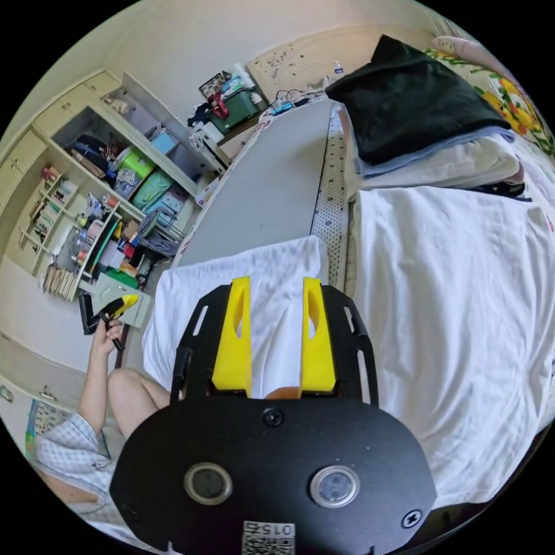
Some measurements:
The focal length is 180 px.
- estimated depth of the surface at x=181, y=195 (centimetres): 300
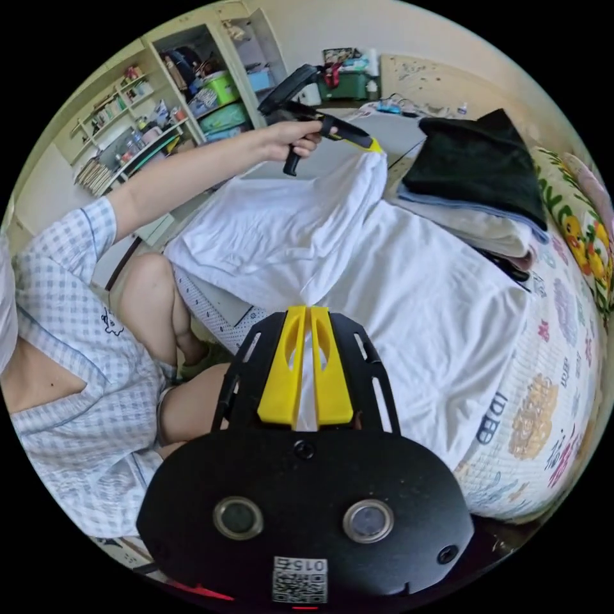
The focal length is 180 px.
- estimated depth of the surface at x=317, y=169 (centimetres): 50
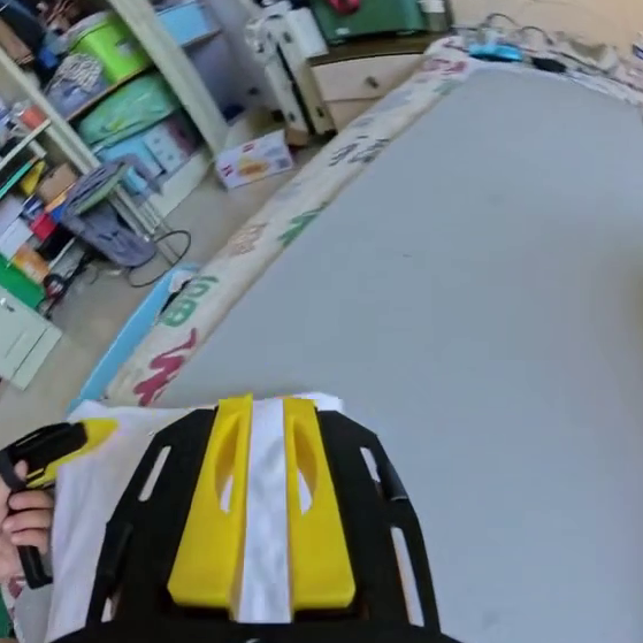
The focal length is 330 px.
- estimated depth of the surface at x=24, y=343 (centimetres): 185
